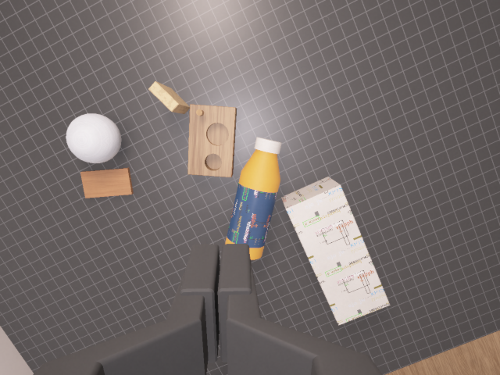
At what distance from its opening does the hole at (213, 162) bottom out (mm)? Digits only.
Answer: 14
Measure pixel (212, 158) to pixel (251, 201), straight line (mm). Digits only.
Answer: 74
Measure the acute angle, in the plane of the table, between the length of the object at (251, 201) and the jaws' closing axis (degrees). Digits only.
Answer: 77
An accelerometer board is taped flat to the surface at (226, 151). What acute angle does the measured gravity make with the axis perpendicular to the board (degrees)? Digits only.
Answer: 0
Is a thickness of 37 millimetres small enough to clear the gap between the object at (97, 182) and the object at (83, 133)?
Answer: no
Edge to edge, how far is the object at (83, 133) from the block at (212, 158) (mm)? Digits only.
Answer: 80
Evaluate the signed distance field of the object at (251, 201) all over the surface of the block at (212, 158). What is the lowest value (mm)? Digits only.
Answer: 9
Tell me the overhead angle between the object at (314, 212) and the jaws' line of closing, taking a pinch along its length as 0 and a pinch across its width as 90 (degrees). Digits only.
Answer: 65
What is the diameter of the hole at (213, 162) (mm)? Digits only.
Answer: 20
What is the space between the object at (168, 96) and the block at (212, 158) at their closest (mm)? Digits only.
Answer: 4
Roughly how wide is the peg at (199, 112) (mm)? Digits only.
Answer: 7
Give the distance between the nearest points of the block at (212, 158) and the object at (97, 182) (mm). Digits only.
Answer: 79
